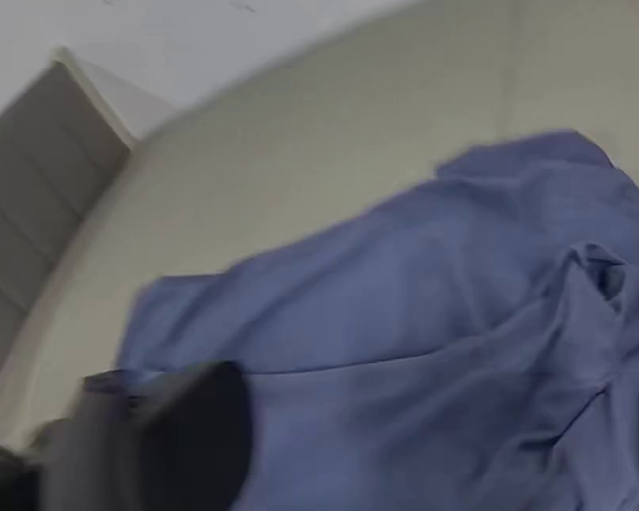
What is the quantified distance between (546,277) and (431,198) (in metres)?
0.151

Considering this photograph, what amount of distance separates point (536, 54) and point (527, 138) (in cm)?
20.1

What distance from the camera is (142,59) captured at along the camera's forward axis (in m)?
1.174

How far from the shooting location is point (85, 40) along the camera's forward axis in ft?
3.780

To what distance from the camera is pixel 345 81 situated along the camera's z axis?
76.6cm

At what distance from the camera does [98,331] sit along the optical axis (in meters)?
0.687

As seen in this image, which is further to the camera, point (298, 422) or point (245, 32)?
point (245, 32)

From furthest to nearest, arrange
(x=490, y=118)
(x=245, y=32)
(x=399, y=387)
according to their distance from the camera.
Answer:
(x=245, y=32), (x=490, y=118), (x=399, y=387)

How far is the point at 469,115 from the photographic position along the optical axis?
1.646 ft

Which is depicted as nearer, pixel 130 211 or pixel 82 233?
pixel 130 211

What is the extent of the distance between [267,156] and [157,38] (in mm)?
679

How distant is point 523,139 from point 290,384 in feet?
1.064

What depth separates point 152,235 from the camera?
79.4 centimetres

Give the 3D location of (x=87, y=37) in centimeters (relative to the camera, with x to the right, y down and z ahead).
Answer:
(-72.9, -58.5, 114.3)

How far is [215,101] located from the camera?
1.153 metres

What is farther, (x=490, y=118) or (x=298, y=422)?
(x=490, y=118)

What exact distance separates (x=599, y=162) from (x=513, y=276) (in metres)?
0.134

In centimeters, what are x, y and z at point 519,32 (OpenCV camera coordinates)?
(29.2, -33.3, 56.5)

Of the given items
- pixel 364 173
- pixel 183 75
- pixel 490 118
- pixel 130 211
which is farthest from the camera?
pixel 183 75

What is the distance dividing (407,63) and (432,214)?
0.394 meters

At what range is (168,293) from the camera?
602mm

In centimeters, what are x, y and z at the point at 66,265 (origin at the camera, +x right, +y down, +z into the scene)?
(-61.0, 4.7, 99.6)

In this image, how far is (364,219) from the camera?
0.472 metres
